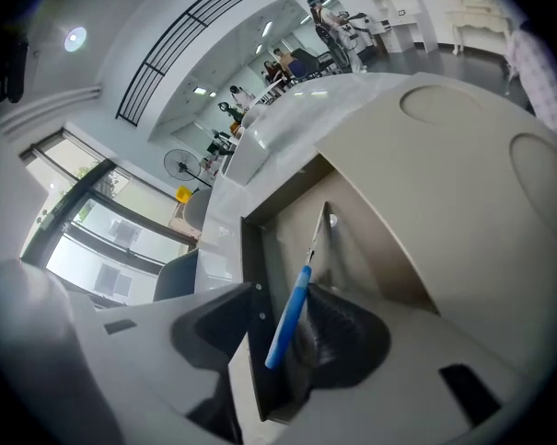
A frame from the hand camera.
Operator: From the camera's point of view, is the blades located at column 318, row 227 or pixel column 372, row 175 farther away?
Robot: The blades located at column 318, row 227.
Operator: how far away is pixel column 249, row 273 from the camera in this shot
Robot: 15.6 centimetres.
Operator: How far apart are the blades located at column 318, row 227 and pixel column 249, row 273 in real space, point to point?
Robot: 9.5 centimetres.
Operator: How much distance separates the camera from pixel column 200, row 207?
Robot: 62.4 centimetres.
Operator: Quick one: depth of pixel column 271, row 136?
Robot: 38.5 centimetres.
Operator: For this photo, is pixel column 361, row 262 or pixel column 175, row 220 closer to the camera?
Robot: Pixel column 361, row 262.
